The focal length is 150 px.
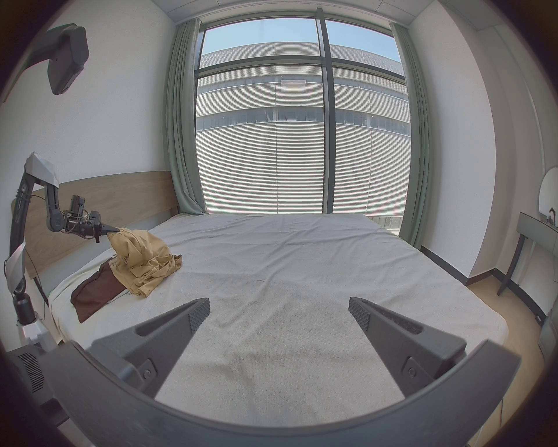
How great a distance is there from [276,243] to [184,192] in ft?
3.75

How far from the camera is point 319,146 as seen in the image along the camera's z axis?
4.603 ft

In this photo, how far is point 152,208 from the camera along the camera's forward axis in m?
1.11

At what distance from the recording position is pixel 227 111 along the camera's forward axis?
127.4 centimetres

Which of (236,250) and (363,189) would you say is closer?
(236,250)

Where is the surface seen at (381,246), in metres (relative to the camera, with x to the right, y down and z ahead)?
(0.579, 0.128, 0.743)

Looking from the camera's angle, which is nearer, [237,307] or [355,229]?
[237,307]

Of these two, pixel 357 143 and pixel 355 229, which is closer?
pixel 355 229

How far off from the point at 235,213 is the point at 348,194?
1.18 m

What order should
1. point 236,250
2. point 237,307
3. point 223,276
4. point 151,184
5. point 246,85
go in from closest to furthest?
point 237,307 → point 223,276 → point 236,250 → point 151,184 → point 246,85

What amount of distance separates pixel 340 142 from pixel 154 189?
1.80 metres

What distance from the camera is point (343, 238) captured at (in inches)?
33.61

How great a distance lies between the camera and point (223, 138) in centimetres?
135.4

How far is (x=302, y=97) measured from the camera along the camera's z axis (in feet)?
4.10

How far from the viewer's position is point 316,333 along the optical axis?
12.27 inches

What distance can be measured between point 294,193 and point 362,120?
103.0 cm

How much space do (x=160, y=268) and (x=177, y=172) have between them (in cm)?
117.8

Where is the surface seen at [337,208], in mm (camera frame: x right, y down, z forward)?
(593, -151, 1448)

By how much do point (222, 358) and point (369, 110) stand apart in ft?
6.54

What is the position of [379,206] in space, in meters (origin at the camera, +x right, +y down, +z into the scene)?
(1.080, -0.183, 1.416)

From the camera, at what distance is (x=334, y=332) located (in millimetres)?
309

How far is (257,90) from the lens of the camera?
1.22 meters

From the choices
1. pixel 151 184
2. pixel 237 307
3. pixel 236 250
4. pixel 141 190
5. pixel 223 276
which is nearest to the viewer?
pixel 237 307
